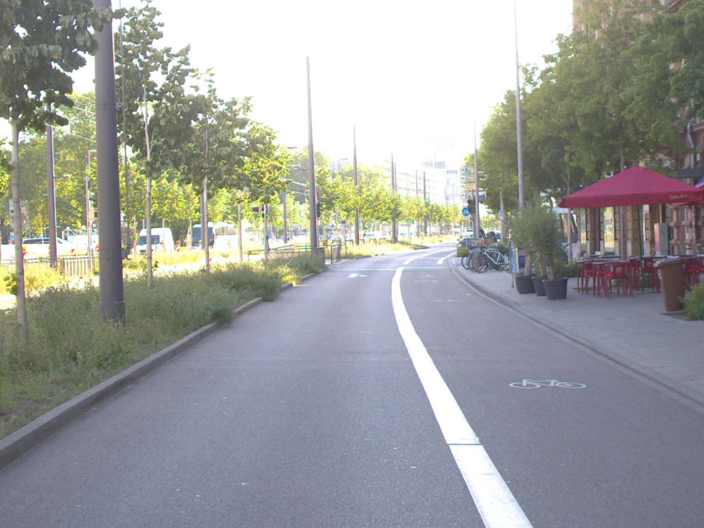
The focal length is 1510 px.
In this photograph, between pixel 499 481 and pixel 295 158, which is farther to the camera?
pixel 295 158

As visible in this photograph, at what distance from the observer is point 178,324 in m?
22.9

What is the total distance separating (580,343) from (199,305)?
577 centimetres

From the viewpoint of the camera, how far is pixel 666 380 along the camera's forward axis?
16.5 meters

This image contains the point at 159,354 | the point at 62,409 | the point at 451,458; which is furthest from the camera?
the point at 159,354

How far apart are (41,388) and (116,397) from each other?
1.00m

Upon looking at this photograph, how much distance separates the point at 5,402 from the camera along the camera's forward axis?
489 inches

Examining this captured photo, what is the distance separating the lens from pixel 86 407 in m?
12.9

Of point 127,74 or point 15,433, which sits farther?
point 127,74

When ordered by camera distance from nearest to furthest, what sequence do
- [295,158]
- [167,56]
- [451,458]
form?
[451,458], [167,56], [295,158]

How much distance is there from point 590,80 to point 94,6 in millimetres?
21341

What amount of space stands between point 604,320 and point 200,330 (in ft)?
24.8

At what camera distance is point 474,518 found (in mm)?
8572

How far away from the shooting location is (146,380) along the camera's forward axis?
15996 millimetres

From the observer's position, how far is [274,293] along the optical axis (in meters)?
35.3

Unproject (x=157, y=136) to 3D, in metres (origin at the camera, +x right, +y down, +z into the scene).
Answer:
(-3.43, -2.23, 26.83)

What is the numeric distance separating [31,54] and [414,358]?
22.5 ft

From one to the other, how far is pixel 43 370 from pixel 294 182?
41042mm

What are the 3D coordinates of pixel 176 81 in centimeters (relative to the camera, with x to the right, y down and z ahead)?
(-311, -320, 2684)

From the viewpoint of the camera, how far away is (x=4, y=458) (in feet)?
32.9

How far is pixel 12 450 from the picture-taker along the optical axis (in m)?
10.3

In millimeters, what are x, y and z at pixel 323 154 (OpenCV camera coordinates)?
(-1328, -5035, 70199)

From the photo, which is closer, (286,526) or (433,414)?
(286,526)
